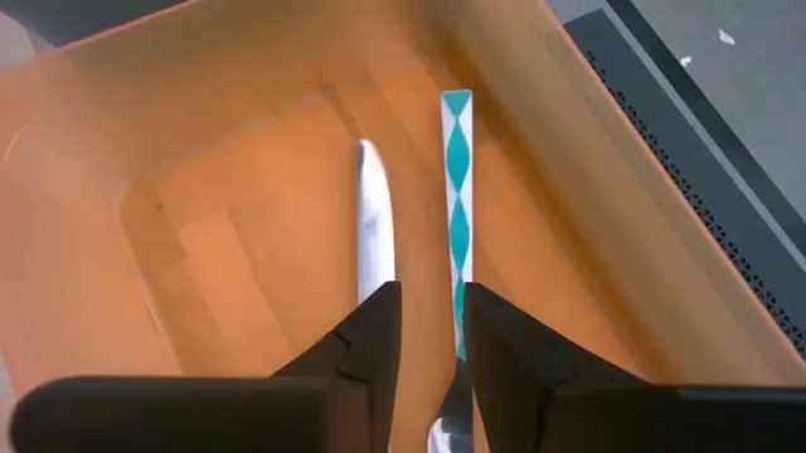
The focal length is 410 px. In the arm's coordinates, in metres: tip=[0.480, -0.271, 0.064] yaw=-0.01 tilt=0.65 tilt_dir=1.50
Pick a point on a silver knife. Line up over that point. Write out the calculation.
Silver knife: pixel (373, 233)
Where the gripper would land: (416, 317)
Gap right in the image ≈ -0.019 m
Gap up in the image ≈ 0.034 m
Image right, in the arm's axes = (cos(yaw), sin(yaw)) = (cos(-0.01), sin(-0.01)) = (1.000, -0.010)
Image up, in the arm's axes = (-sin(yaw), cos(yaw)) = (0.010, 1.000)
Move = gap right · image right + gap up · image up = -0.019 · (1.000, -0.010) + 0.034 · (0.010, 1.000) = (-0.019, 0.034) m
Goal = tip + move = (0.480, -0.271) + (-0.019, 0.034) = (0.461, -0.237) m
Length of the move = √((-0.019)² + 0.034²) = 0.039 m
Already lined up (within 0.02 m)? 0.039 ≥ 0.02, so no
